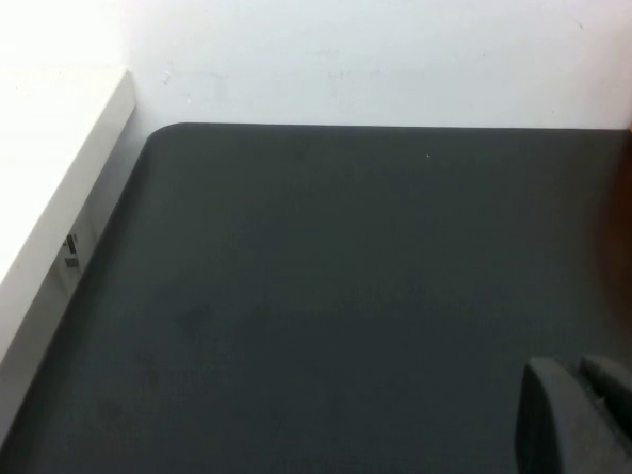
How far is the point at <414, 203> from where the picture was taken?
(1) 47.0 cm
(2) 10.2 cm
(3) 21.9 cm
1
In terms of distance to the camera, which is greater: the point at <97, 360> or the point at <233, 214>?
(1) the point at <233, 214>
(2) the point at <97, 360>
1
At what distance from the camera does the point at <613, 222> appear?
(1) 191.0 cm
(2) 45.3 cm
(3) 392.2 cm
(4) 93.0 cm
2
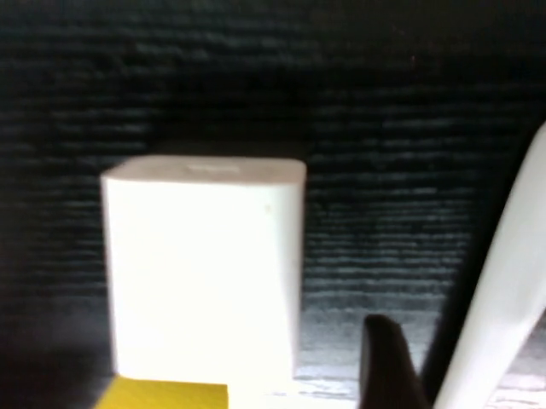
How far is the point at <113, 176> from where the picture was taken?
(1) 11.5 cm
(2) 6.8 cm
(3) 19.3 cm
1
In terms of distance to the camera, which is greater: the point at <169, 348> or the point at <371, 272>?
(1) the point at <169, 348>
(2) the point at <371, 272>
2
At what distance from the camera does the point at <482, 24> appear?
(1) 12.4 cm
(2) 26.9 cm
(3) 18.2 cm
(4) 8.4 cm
1
